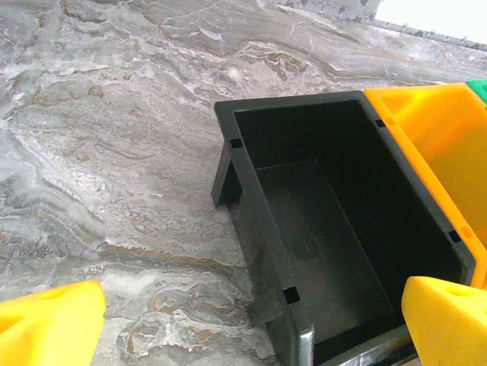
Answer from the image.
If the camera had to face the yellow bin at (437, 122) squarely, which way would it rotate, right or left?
right
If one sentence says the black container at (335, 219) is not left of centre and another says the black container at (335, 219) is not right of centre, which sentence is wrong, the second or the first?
the second
